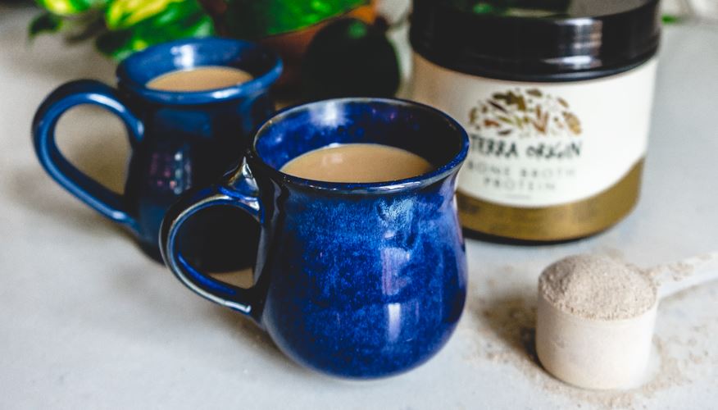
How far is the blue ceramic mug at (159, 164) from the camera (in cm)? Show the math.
Opposite edges: (243, 40), (109, 219)
Real span ≈ 14.9 cm
Apparent span = √((243 - 109)² + (219 - 40)²) = 224 px
Focal length ≈ 730 px
Depth = focal length · real span / apparent span = 730 · 14.9 / 224 = 48.6 cm
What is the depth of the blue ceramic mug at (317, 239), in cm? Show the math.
Opposite edges: (160, 241), (464, 241)
Real span ≈ 15.5 cm
Apparent span = 464 - 160 = 304 px
Depth = focal length · real span / apparent span = 730 · 15.5 / 304 = 37.2 cm
